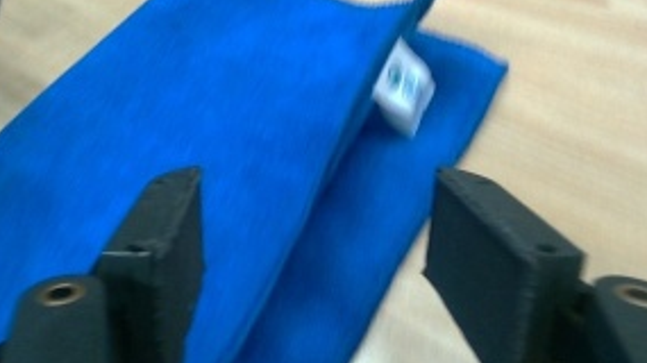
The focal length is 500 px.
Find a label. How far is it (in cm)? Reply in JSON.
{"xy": [402, 87], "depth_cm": 16.2}
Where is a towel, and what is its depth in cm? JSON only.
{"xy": [225, 128], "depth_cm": 18.8}
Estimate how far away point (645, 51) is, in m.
0.191
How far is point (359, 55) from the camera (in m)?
0.194
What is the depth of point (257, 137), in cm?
18.2
